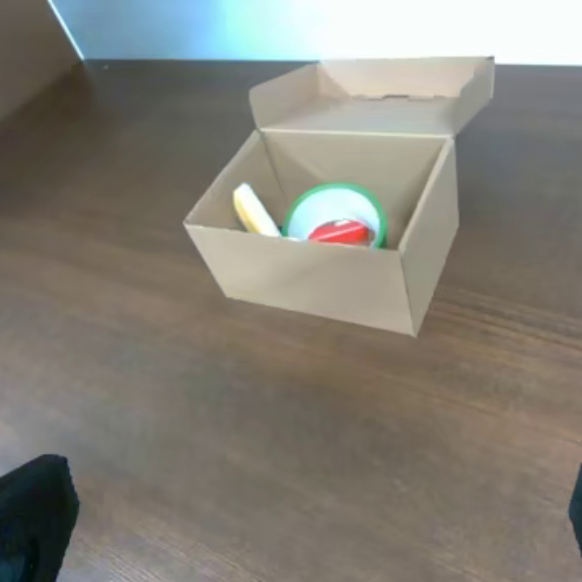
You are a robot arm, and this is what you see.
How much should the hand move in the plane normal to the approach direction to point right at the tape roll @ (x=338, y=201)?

It's 0.4 inches right and 2.0 inches down in the gripper's frame.

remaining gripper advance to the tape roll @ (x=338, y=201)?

Close to 15.1 inches.

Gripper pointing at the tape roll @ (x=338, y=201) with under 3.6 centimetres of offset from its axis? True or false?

False.

